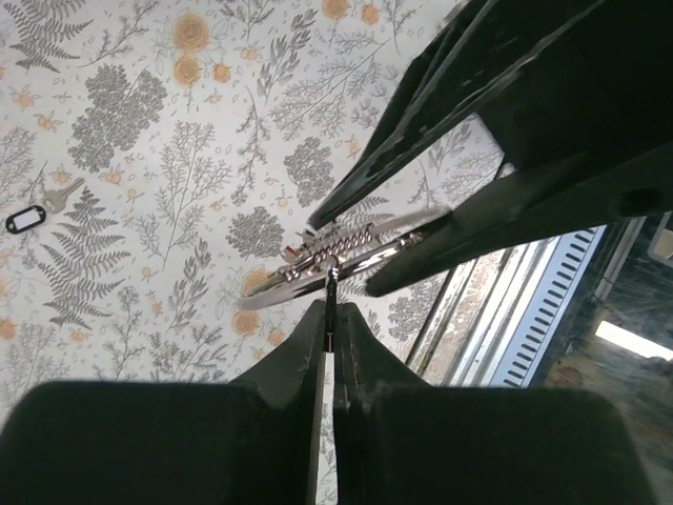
Prompt: Checking: how far is the key at (55, 199) from my camera right now in centimeters?
Response: 45.1 cm

Prompt: Is the key at (55, 199) to the gripper's left or to its right?
Response: Left

